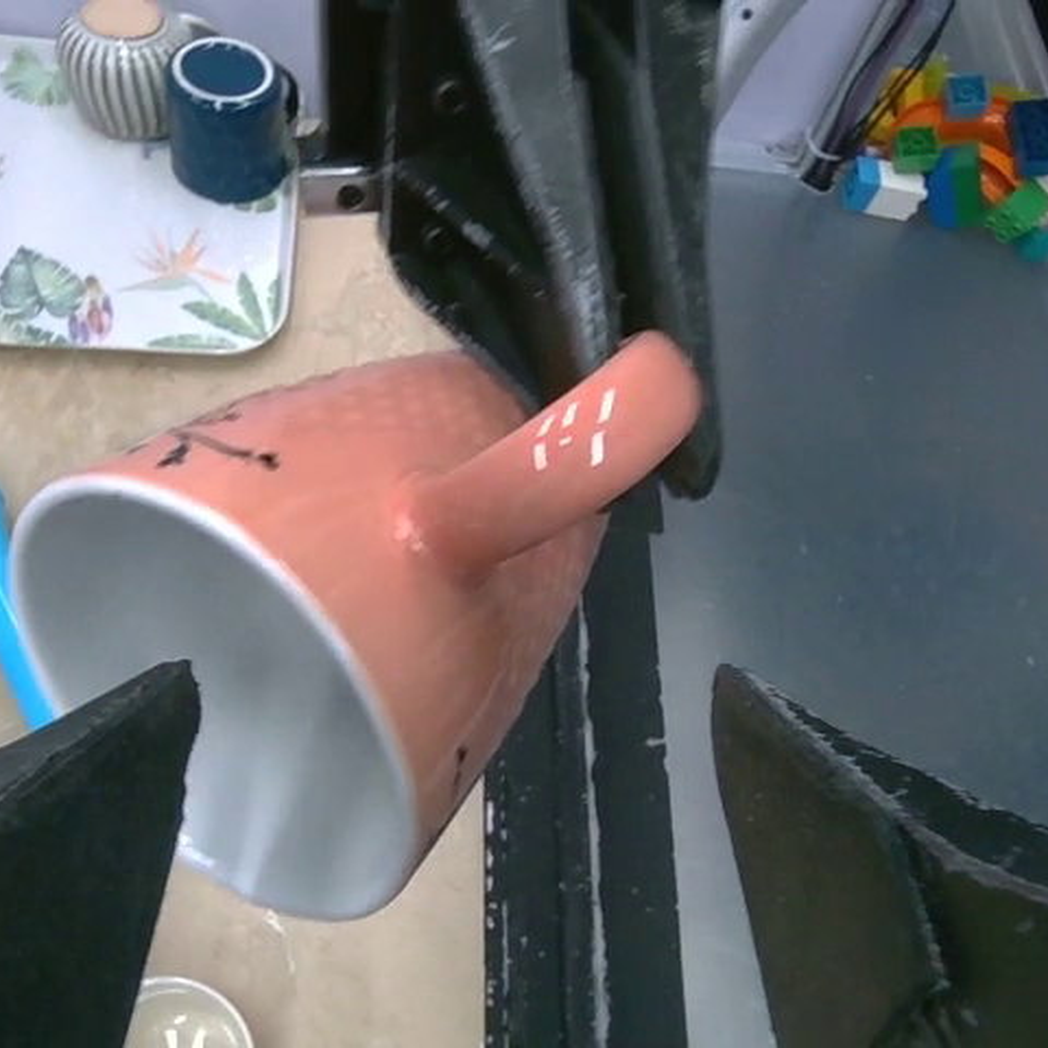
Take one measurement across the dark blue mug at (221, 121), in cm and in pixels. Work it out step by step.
True size ≈ 8.5 cm
Opposite edges: (169, 121), (289, 121)
Size in pixels = 289 − 169 = 120 px
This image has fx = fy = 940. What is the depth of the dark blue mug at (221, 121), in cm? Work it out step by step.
Distance from the camera = focal length × true size ÷ size in pixels = 940 × 8.5 ÷ 120 = 66.6 cm
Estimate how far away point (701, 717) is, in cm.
58.8
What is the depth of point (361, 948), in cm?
50.5
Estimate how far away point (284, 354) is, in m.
0.67
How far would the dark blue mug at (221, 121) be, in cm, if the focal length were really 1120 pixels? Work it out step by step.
Distance from the camera = focal length × true size ÷ size in pixels = 1120 × 8.5 ÷ 120 = 79.3 cm
